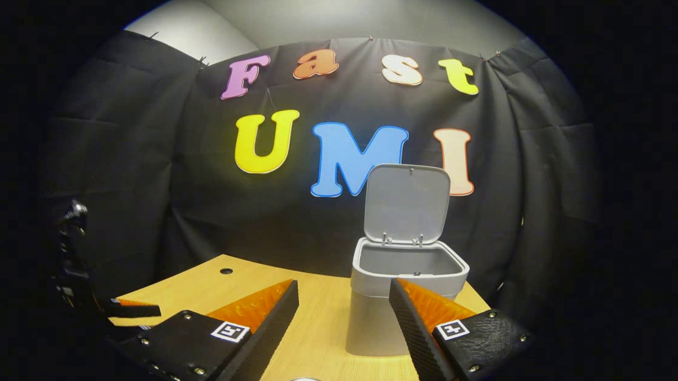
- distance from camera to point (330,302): 492 mm
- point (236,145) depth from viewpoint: 703 mm
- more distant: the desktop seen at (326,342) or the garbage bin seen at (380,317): the desktop
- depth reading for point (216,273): 535 mm
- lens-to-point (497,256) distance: 590 mm
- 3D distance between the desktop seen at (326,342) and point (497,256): 778 mm
